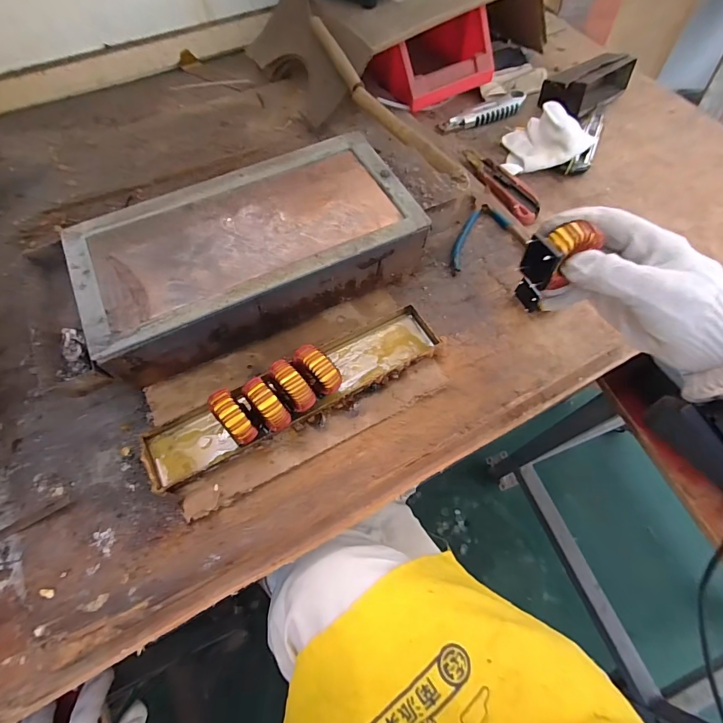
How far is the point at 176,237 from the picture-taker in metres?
0.390

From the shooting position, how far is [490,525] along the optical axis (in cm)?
110.2

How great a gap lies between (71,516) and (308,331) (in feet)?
0.913

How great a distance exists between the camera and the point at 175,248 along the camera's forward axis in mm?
384

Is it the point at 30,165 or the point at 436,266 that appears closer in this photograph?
the point at 436,266

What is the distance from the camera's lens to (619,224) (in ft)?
0.904

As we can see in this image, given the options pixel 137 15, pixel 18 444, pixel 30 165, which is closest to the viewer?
pixel 18 444

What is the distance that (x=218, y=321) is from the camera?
362 millimetres

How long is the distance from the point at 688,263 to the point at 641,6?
150.1cm

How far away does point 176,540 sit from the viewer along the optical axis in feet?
1.131

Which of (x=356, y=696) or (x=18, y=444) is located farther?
(x=18, y=444)

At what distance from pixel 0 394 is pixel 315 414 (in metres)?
0.344

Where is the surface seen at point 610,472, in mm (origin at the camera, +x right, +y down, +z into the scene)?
(737, 328, 1164)

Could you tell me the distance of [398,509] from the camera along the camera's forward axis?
521 millimetres

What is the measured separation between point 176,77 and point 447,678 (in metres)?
0.947

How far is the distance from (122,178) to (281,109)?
0.264 m

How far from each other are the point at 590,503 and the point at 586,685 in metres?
0.954

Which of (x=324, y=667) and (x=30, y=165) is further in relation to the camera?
(x=30, y=165)

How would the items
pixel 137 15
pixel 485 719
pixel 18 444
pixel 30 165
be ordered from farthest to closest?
pixel 137 15, pixel 30 165, pixel 18 444, pixel 485 719

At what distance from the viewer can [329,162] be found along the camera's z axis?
440mm

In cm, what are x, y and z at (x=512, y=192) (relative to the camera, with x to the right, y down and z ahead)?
(21.4, -23.9, 55.7)

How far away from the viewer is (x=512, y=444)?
3.522 feet

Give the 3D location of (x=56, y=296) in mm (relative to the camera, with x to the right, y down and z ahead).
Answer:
(-307, -66, 396)
